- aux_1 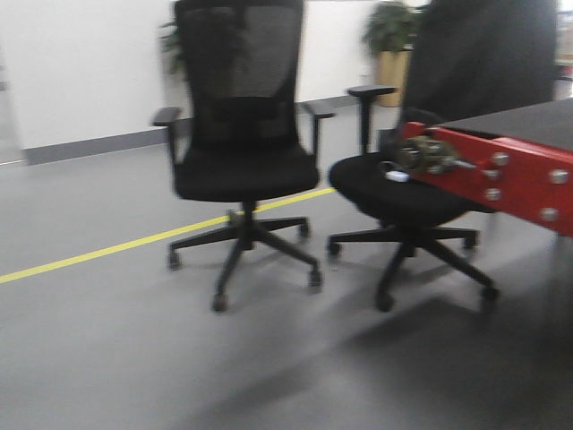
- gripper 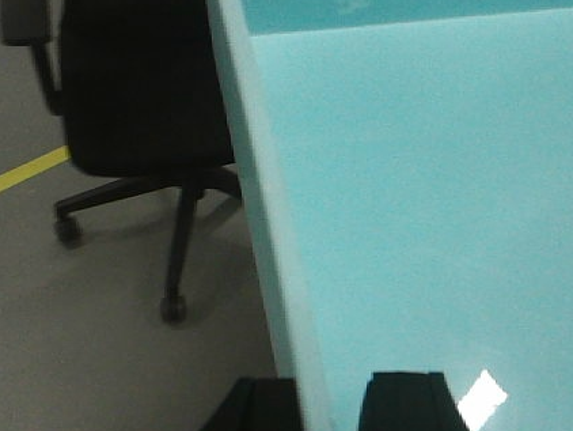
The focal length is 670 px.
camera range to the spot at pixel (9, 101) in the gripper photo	1.9 meters
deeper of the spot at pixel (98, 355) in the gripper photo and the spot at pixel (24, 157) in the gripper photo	The spot at pixel (24, 157) in the gripper photo
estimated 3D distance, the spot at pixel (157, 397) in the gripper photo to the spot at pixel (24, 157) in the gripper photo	0.7 meters
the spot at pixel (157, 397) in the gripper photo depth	1.4 meters
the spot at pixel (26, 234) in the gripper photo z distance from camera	1.6 meters
